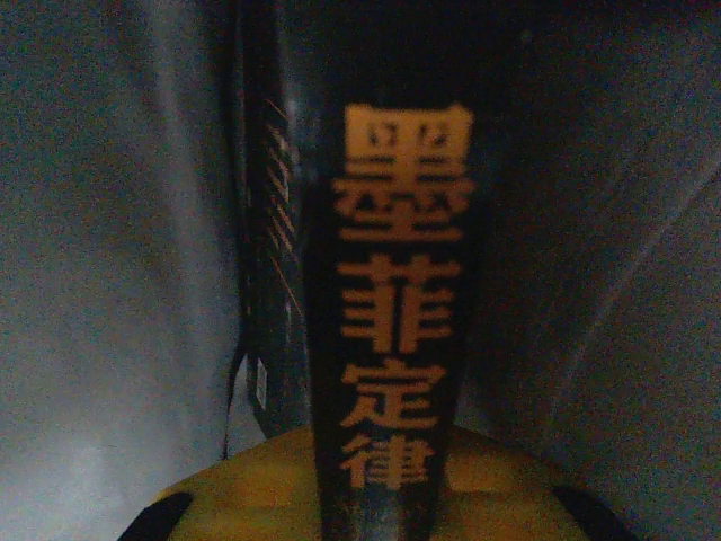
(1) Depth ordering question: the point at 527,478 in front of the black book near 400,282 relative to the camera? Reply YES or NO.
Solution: NO
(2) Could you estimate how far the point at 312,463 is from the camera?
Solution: 70 millimeters
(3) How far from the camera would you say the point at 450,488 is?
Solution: 66 millimeters
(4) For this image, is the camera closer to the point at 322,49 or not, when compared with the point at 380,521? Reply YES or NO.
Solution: YES
